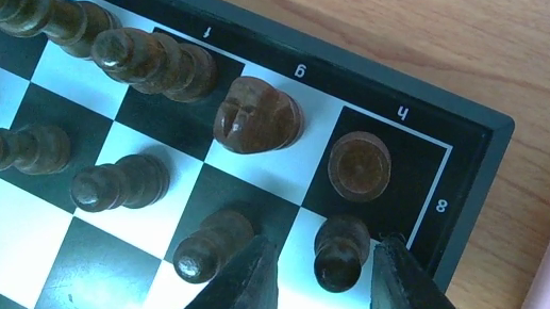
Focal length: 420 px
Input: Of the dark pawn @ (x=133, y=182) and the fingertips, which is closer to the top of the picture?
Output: the dark pawn @ (x=133, y=182)
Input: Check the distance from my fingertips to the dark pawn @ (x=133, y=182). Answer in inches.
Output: about 2.2 inches
